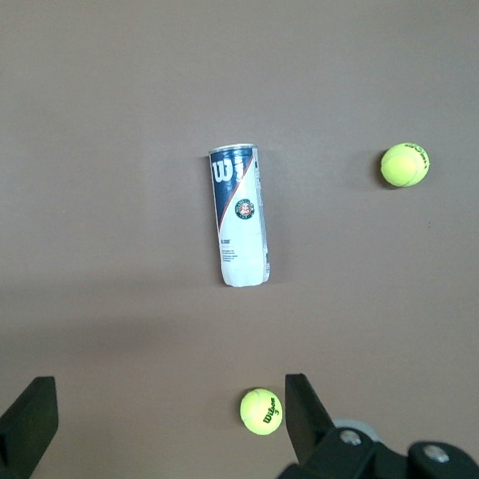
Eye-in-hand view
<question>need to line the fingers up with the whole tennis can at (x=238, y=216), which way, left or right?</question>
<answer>Pretty sure it's right.</answer>
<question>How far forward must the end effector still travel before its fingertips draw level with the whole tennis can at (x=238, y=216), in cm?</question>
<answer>Approximately 41.5 cm.</answer>
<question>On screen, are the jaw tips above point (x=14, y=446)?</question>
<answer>Yes.</answer>
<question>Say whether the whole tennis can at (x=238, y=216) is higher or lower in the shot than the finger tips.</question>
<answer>The whole tennis can at (x=238, y=216) is higher in the shot.</answer>
